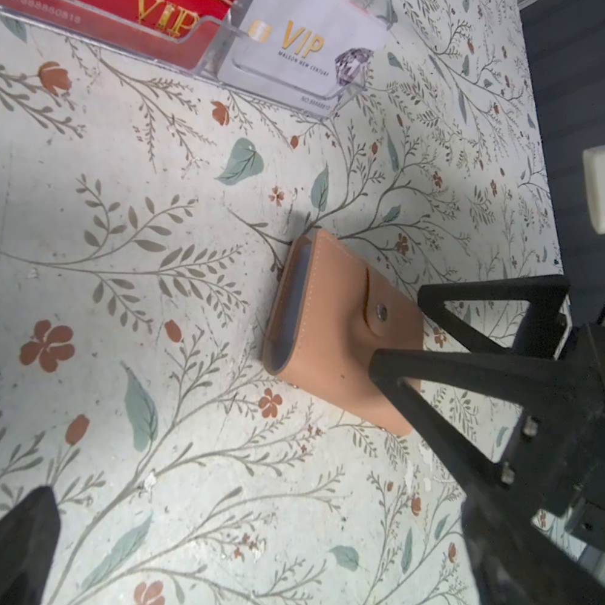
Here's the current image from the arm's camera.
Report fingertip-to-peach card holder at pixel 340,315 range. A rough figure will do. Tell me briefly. The peach card holder at pixel 340,315 is 12 cm away.
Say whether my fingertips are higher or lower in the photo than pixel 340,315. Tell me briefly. In the photo, the fingertips appear lower than pixel 340,315.
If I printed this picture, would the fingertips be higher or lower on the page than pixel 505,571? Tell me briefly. The fingertips are higher in the picture.
